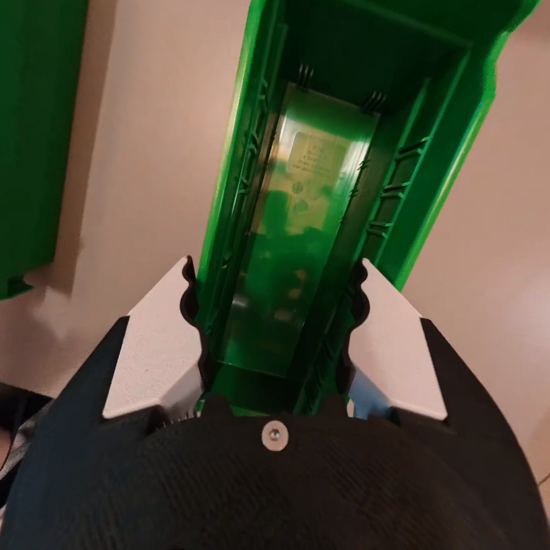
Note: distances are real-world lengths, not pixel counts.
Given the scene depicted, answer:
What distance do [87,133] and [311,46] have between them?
20.7 centimetres

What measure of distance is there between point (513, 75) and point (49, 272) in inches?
18.99

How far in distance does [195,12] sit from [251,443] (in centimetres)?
29.0

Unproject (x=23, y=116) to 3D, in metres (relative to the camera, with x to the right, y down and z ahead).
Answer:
(-0.181, -0.114, 0.166)

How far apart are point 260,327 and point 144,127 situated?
0.711ft

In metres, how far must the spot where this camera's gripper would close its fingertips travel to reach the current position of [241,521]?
0.127

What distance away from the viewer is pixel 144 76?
19.9 centimetres

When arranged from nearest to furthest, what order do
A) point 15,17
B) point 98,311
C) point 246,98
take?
point 246,98, point 15,17, point 98,311

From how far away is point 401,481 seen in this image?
0.142 feet

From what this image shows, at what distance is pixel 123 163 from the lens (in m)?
0.218

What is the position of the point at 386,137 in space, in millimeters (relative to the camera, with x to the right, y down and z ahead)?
(79, -97, 164)

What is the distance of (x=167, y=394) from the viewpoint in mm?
61

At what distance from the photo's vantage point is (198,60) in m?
0.196

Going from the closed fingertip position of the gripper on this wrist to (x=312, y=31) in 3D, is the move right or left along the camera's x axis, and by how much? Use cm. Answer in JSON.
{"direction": "right", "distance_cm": 2.0}

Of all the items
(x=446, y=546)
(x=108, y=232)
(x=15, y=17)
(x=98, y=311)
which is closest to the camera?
(x=446, y=546)

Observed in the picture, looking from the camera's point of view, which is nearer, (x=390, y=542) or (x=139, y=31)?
(x=390, y=542)

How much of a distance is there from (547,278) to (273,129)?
330 millimetres

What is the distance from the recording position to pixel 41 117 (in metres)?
0.179

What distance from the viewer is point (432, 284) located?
0.255m

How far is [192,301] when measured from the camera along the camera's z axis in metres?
0.101

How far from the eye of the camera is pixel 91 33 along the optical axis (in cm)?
19.0

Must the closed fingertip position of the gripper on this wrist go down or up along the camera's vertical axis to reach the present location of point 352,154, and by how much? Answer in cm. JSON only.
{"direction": "up", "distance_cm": 8.5}

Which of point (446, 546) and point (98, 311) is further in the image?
point (98, 311)

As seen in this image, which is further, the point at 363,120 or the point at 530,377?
the point at 530,377

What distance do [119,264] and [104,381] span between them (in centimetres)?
22.2

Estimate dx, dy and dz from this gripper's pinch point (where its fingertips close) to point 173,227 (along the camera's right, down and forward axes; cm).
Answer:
(-10.4, -3.4, 8.3)

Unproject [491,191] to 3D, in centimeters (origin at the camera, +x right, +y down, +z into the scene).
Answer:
(21.4, -8.2, 22.7)
